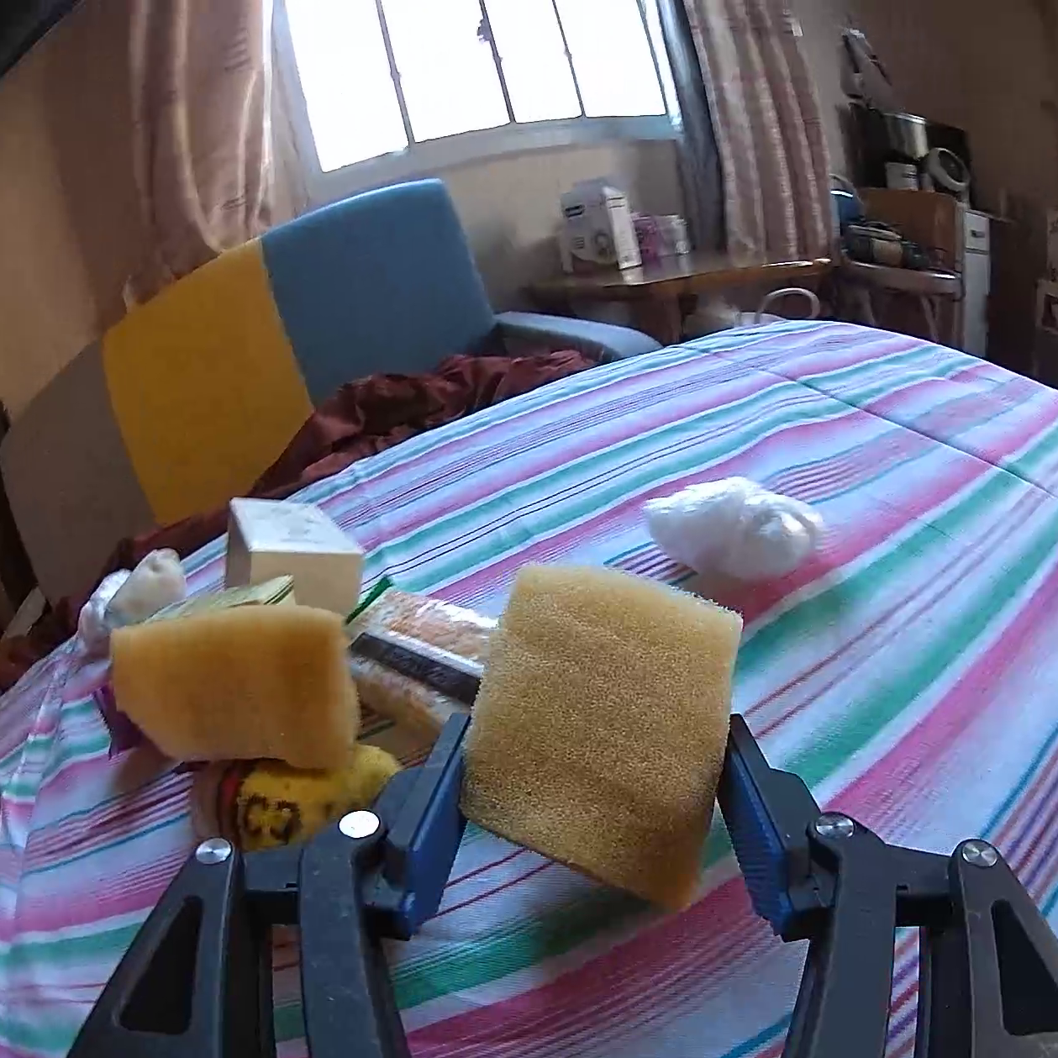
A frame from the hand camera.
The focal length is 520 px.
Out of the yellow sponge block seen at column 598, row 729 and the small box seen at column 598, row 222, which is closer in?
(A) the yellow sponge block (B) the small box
A
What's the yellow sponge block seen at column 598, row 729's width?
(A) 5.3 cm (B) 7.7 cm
A
